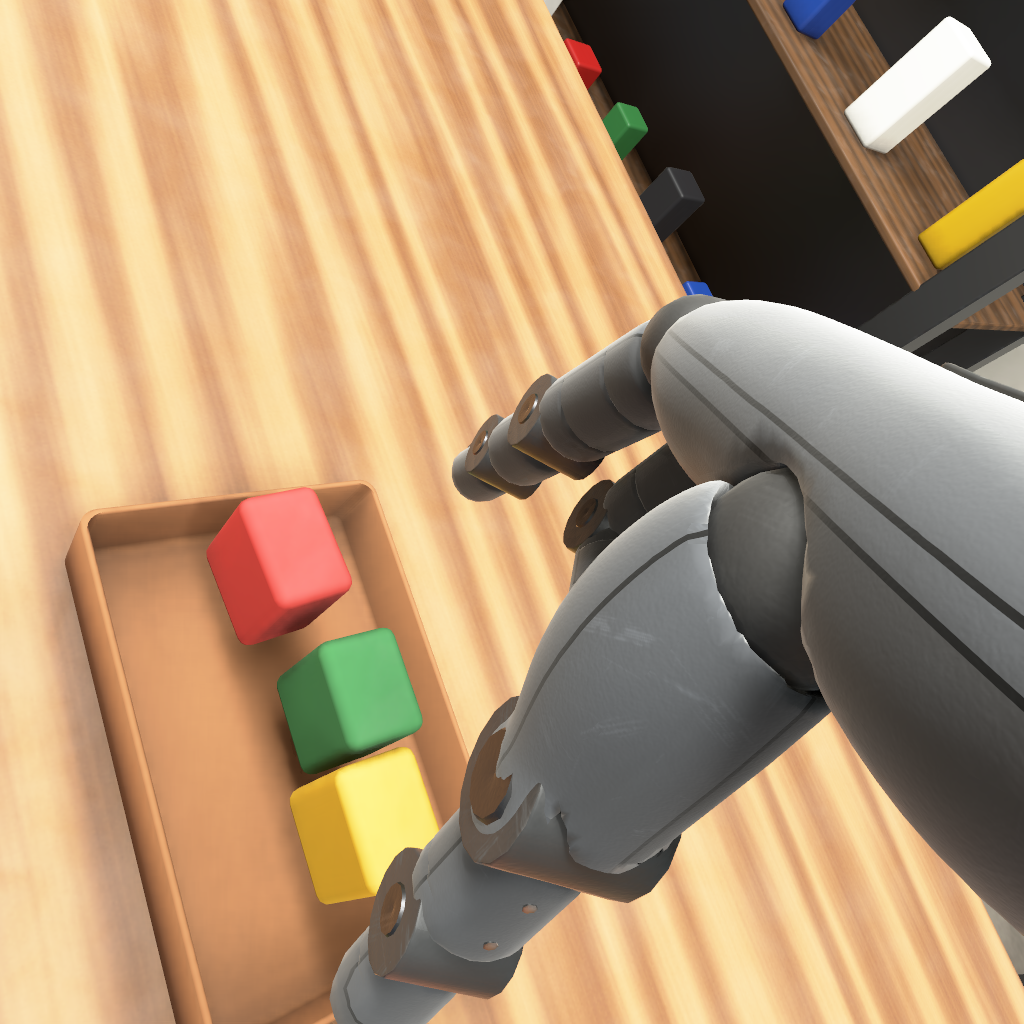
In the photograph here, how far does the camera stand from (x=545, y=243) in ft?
2.235

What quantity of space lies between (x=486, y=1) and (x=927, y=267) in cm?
88.8

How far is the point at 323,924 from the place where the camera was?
0.363 meters

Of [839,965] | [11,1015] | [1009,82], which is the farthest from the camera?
[1009,82]

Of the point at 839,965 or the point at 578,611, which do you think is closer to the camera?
the point at 578,611

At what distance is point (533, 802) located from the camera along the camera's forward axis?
10.1 cm

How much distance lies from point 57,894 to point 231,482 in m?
0.201

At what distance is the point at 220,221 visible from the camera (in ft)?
1.644

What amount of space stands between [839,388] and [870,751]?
1.51 inches

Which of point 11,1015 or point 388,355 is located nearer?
point 11,1015

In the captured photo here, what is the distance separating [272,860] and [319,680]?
0.105m

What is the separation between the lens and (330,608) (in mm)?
430

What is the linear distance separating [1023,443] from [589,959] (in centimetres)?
43.2

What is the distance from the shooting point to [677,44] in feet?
6.982

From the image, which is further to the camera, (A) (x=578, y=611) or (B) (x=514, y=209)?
(B) (x=514, y=209)

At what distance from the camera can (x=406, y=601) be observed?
411 mm

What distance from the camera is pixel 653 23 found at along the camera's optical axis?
217.6cm

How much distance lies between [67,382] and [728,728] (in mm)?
408

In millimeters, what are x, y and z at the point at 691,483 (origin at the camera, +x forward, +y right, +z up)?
(156, 34, 5)

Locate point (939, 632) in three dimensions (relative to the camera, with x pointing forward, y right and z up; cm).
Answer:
(6.3, 3.3, -0.9)

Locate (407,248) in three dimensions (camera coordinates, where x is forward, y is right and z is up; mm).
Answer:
(585, -74, 187)

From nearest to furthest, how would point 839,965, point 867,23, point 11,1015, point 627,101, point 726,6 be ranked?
point 11,1015 < point 839,965 < point 867,23 < point 726,6 < point 627,101

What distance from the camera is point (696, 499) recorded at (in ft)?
0.301
